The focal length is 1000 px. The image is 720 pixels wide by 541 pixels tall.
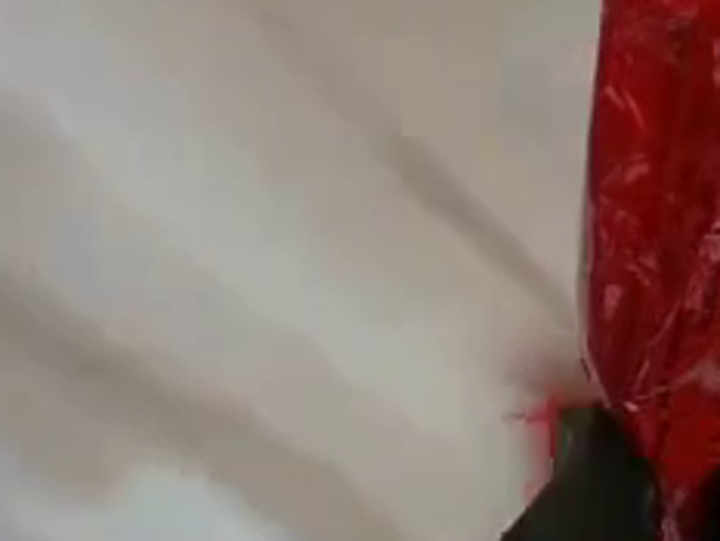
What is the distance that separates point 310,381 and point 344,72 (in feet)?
0.199

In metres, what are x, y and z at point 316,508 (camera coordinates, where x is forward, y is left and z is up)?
(0.206, 0.008, -0.048)

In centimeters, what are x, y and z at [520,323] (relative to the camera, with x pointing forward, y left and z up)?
(16.7, -2.7, -0.9)

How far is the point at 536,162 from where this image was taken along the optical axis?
0.494ft

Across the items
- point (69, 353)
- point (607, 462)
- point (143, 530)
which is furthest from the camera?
point (143, 530)

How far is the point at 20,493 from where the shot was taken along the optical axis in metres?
0.226

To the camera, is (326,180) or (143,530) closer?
(326,180)

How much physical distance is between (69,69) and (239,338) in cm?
5.2

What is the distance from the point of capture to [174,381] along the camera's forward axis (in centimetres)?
19.6

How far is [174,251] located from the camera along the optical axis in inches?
7.08

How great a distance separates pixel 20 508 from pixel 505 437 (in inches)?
4.25

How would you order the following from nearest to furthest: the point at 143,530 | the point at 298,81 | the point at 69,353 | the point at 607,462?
the point at 607,462 → the point at 298,81 → the point at 69,353 → the point at 143,530

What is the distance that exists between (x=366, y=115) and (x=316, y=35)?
14 millimetres

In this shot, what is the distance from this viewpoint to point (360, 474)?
197 millimetres

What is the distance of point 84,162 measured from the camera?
17.5 cm

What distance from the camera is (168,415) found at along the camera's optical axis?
202 mm

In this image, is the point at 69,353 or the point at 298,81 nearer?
the point at 298,81

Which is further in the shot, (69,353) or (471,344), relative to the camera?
(69,353)

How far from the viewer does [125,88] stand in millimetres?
165

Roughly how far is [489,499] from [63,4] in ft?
0.363

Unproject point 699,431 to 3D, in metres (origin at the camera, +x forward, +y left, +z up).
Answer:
(0.082, -0.029, -0.014)

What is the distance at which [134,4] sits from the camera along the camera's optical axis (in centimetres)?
15.7

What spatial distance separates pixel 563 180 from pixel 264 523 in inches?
4.03
